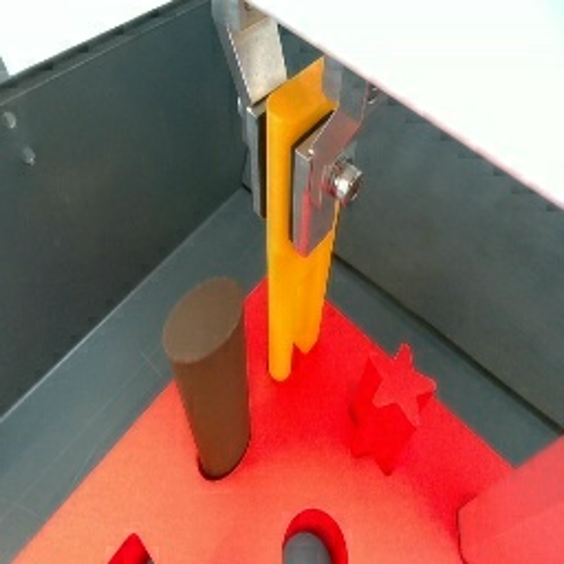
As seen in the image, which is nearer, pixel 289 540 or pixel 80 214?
pixel 289 540

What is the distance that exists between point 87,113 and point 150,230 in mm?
91

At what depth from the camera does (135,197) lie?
29.6 centimetres

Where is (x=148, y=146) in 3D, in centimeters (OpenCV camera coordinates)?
(-10.8, -8.7, 29.2)

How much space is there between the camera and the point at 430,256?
30.0 centimetres

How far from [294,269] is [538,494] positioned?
12.0 cm

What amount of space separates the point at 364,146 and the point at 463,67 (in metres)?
0.271

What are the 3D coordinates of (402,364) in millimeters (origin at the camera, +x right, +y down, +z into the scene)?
(65, 32, 177)

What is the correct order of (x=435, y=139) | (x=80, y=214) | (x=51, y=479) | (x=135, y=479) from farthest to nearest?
(x=435, y=139), (x=80, y=214), (x=51, y=479), (x=135, y=479)

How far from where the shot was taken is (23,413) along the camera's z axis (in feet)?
0.857

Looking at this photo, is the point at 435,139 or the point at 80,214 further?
the point at 435,139

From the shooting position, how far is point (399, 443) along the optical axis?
17.7cm

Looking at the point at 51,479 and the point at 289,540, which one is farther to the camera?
the point at 51,479

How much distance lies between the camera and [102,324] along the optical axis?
30.1 centimetres

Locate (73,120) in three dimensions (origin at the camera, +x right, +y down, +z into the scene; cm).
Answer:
(-14.4, -8.7, 24.3)

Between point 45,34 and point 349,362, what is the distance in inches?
11.74

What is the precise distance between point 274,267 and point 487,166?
21.6 centimetres

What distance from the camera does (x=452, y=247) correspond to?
0.291 meters

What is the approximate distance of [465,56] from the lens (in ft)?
0.207

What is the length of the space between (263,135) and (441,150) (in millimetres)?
223

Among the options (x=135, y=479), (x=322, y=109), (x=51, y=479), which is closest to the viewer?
(x=322, y=109)

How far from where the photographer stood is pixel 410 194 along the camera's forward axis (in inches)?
12.02

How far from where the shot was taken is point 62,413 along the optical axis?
0.262 metres
